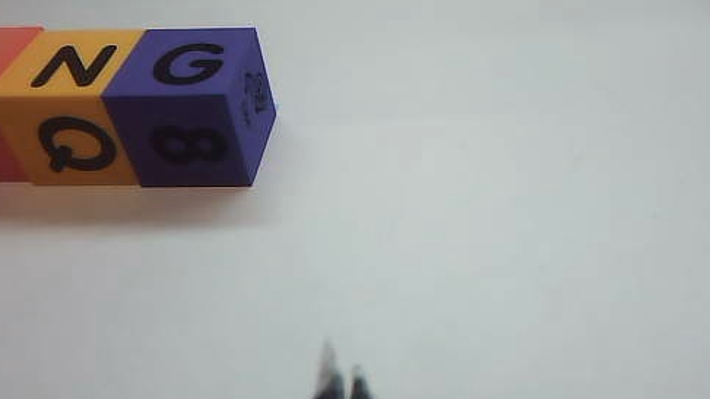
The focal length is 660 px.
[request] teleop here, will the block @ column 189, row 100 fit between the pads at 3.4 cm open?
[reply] no
